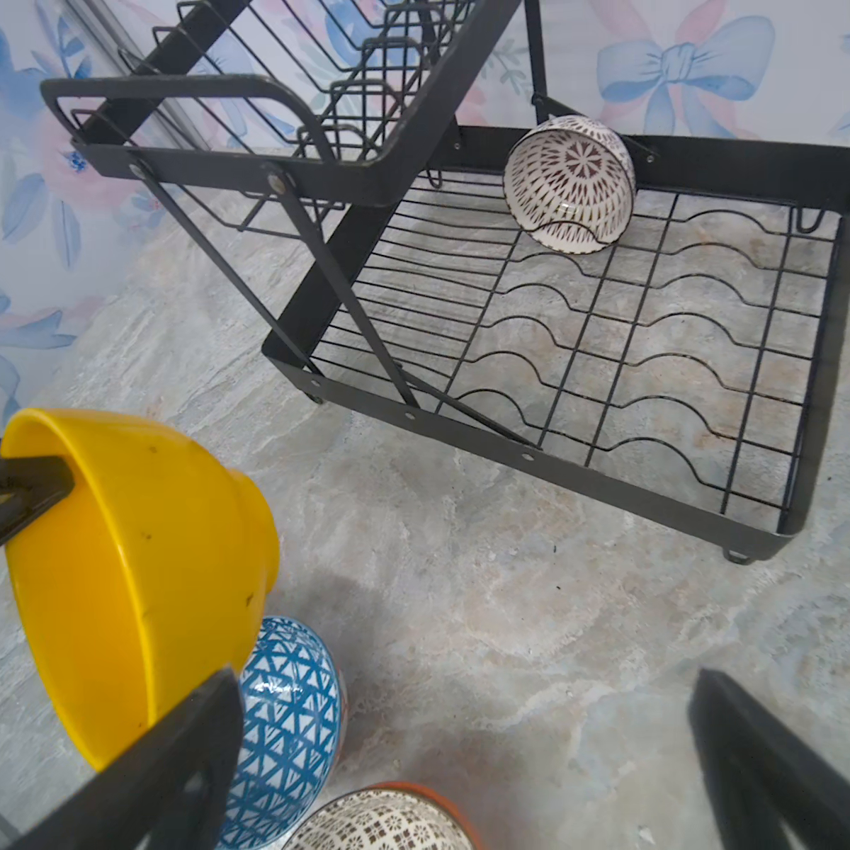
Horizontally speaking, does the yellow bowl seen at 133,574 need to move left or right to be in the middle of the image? Right
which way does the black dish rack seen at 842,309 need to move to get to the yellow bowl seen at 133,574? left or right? Left
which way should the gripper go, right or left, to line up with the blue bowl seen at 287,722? Left
